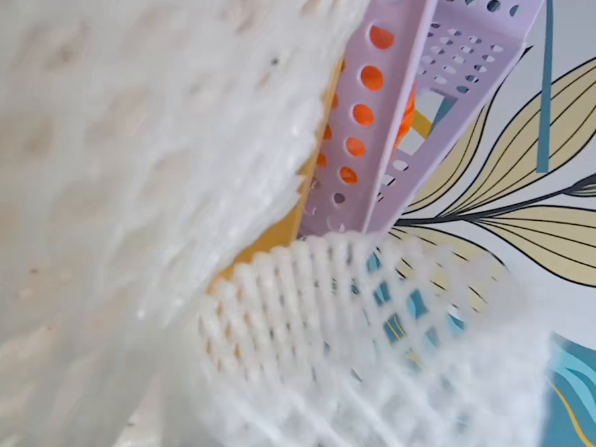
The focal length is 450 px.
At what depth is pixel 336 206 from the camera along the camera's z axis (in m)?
0.212

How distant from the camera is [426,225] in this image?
1.840ft

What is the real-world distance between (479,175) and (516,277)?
0.104 metres

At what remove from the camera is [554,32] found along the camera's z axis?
50.9 cm

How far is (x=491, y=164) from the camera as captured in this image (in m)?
0.533

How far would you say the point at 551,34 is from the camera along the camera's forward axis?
509 mm

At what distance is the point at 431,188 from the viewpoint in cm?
55.7

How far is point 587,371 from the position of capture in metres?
0.513

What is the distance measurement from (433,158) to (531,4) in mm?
150

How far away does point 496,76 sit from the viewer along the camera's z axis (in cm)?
35.2

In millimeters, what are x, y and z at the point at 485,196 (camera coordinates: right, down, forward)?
(187, -28, 538)

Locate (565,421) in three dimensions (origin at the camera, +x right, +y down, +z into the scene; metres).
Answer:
(0.251, 0.181, 0.524)

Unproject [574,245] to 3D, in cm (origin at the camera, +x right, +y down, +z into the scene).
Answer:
(25.4, 1.9, 51.1)

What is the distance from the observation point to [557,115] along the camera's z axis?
20.11 inches
